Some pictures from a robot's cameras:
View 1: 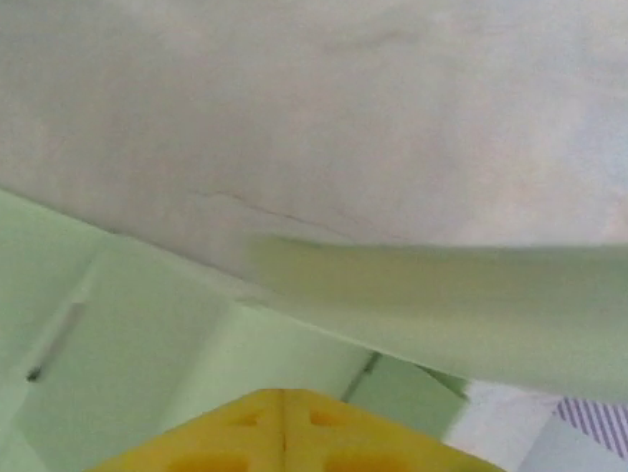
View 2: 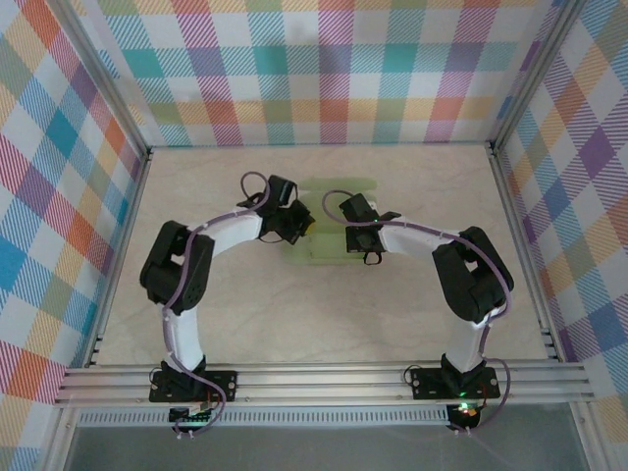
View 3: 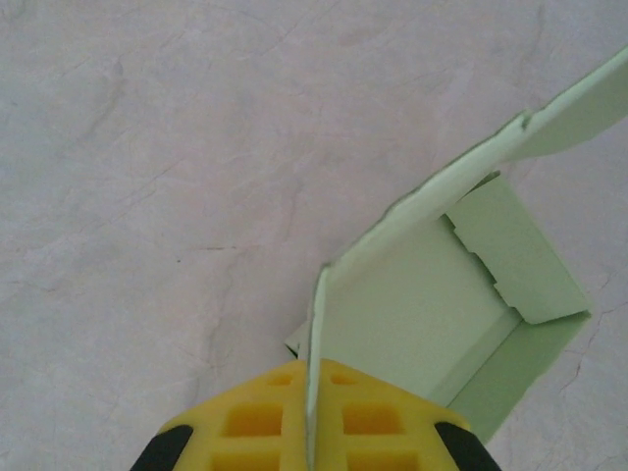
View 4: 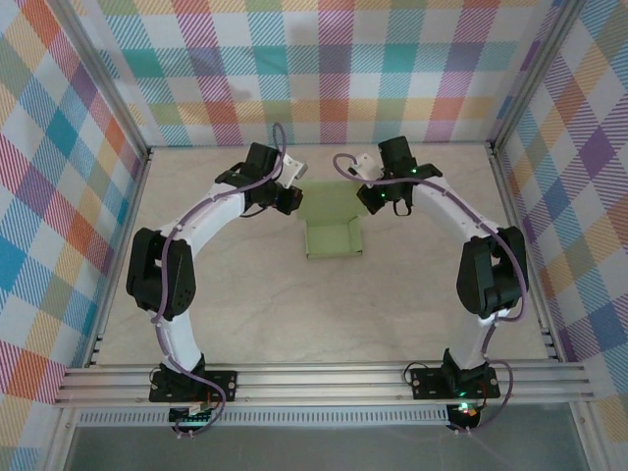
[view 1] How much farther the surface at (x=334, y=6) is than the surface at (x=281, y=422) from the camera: 60mm.
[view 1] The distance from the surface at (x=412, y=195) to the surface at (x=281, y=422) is 139mm.
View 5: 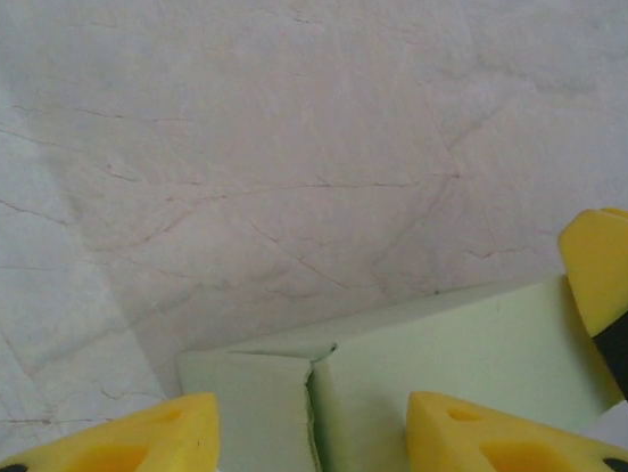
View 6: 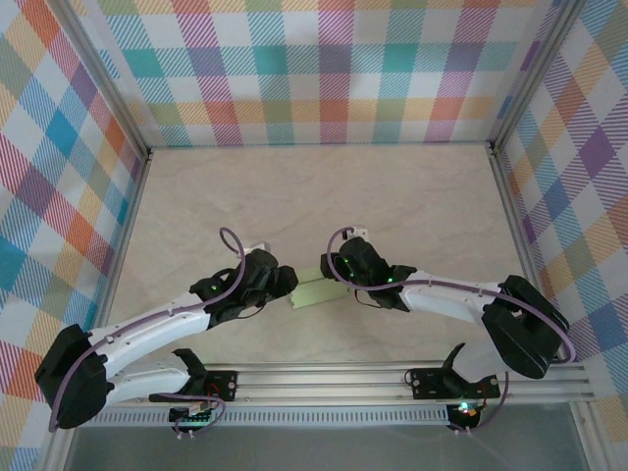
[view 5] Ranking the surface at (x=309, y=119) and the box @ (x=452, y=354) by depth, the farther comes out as the surface at (x=309, y=119).
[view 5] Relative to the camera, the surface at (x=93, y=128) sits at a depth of 163mm.
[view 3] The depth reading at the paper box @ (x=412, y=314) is 241mm.
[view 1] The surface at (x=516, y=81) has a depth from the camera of 223mm.
